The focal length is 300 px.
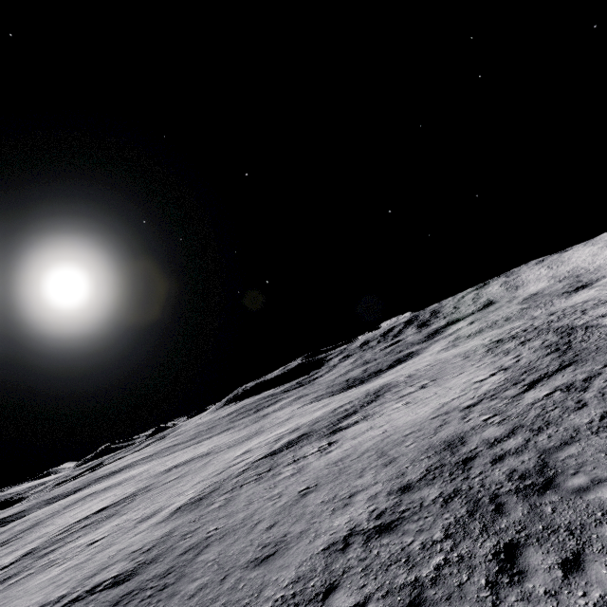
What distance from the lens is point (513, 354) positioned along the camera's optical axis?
2198 cm

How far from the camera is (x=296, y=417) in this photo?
1468 inches

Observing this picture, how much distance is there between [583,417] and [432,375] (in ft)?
60.0

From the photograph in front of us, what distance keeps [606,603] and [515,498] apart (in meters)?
2.91

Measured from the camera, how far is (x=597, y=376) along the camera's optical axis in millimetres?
12148

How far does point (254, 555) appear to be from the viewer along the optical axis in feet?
32.4

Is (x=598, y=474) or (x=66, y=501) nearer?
(x=598, y=474)

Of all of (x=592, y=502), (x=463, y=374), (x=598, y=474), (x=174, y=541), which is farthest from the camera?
(x=463, y=374)

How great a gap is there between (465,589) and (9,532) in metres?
62.7

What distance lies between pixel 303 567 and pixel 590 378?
12810 millimetres

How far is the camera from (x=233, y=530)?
12.3m

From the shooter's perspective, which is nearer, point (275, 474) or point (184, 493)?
point (275, 474)

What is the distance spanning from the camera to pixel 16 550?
28.3 m

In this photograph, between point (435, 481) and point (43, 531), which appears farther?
point (43, 531)

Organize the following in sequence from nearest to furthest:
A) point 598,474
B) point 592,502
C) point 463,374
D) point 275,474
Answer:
point 592,502 < point 598,474 < point 275,474 < point 463,374

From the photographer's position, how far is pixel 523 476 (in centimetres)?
808

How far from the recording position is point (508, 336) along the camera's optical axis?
32656 millimetres

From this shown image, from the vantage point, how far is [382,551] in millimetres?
7617

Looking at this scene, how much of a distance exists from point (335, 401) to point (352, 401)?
6.65 meters

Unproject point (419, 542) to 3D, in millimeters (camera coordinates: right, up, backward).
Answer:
(2831, -5812, -7395)

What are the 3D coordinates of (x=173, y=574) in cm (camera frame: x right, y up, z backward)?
(-471, -977, -1095)

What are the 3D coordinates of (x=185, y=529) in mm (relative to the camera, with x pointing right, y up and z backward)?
(-5754, -11022, -14789)

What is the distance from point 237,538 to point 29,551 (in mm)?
27487
